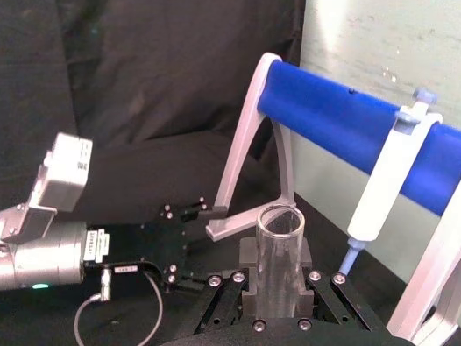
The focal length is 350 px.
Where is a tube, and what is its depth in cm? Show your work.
Position in the image: (276, 257)
Edges: (258, 261), (300, 261)
Size in the image = 300 - 258 = 42 px
Real size ≈ 1.6 cm
Distance from the camera = focal length × real size / size in the image = 350 × 1.6 / 42 = 13.3 cm
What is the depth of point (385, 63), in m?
0.78
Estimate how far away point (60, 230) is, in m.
0.32
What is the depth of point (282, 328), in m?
0.10
